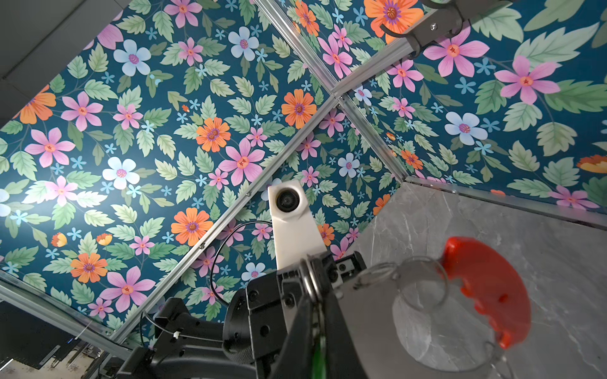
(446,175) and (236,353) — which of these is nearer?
(236,353)

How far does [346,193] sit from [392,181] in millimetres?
201

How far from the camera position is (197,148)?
659 millimetres

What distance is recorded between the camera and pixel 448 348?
1.235ft

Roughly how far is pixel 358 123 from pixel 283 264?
2.126 ft

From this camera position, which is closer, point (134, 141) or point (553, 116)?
point (553, 116)

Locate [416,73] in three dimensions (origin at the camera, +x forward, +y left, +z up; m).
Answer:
(0.440, -0.202, 0.213)

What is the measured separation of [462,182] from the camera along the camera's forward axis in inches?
23.36

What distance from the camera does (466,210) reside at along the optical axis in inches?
20.88

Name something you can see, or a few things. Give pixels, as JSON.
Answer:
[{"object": "keyring", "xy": [364, 321]}]

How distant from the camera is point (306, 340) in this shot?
0.07m

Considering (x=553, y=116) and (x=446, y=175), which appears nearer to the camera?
(x=553, y=116)

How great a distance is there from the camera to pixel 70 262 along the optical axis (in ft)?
2.02

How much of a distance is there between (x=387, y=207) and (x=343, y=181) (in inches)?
7.06

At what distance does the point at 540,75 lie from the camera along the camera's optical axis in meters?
0.29

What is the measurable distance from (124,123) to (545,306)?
39.38 inches

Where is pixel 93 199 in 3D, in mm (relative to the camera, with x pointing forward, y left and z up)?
(609, 645, -44)

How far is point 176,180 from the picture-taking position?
0.66 metres
